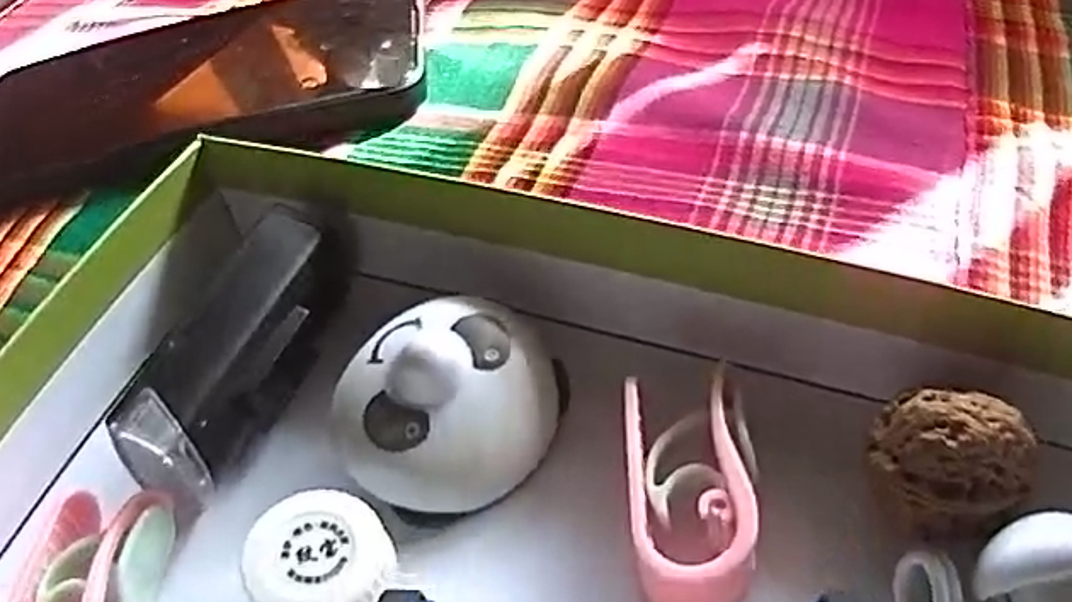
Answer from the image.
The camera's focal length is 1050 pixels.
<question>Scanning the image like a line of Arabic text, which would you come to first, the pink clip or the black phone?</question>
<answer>The pink clip.</answer>
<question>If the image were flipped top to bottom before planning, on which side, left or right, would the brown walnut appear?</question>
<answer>Right.</answer>
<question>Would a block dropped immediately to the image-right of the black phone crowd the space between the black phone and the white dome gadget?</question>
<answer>Yes.</answer>
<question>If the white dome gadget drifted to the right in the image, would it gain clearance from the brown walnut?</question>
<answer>No.</answer>
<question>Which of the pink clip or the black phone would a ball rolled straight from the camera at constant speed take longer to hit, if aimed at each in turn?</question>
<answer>The black phone.</answer>
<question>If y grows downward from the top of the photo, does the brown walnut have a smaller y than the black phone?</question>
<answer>No.</answer>
